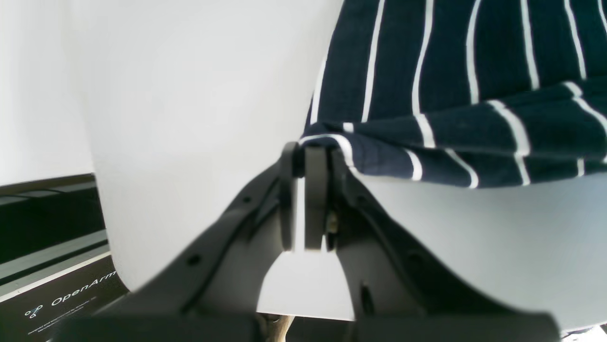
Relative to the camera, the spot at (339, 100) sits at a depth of 6.6 inches.
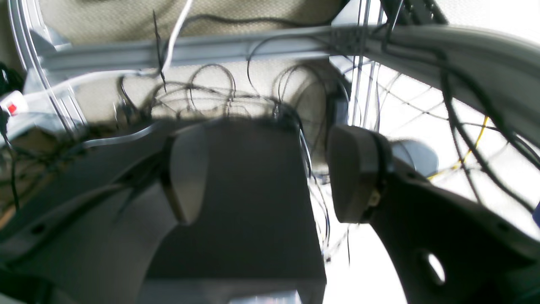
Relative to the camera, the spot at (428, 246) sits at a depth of 2.5 inches.
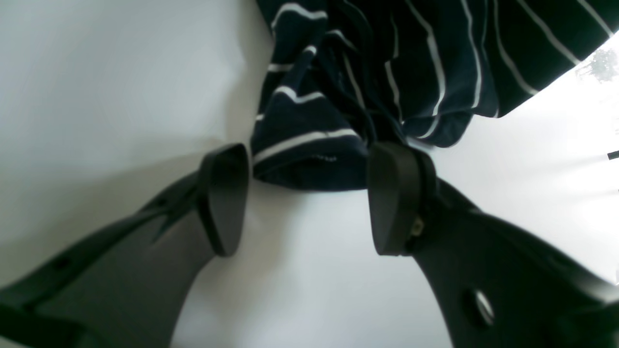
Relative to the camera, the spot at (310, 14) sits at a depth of 5.1 inches.
